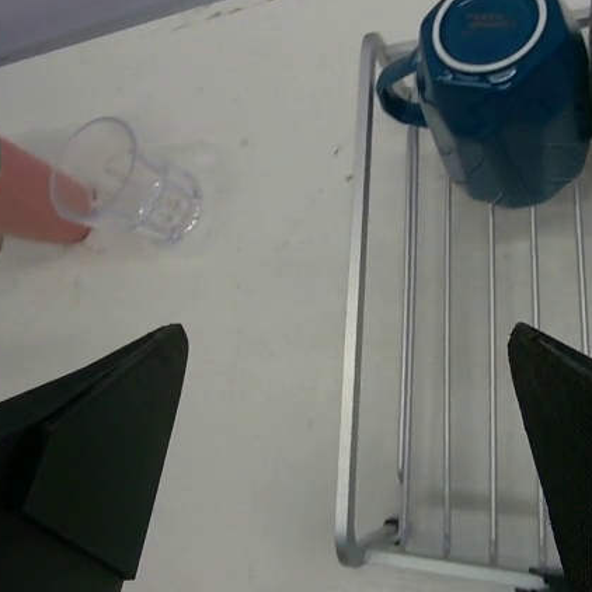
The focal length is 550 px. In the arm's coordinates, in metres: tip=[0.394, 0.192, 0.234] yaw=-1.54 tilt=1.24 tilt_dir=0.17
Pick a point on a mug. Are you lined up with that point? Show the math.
Mug: at (498, 59)
Spot straight below the gripper: (484, 400)
Gap right in the image ≈ 0.044 m
Gap up in the image ≈ 0.118 m
Image right, in the arm's axes = (cos(yaw), sin(yaw)) = (cos(-1.54), sin(-1.54)) = (0.031, -1.000)
Image up, in the arm's axes = (-sin(yaw), cos(yaw)) = (1.000, 0.031)
Move = gap right × image right + gap up × image up = 0.044 × (0.031, -1.000) + 0.118 × (1.000, 0.031) = (0.119, -0.040) m
Target = tip + move = (0.394, 0.192) + (0.119, -0.040) = (0.513, 0.152) m
Length of the move = √(0.119² + (-0.040)²) = 0.126 m
Lined up (within 0.02 m)? 0.126 ≥ 0.02, so no
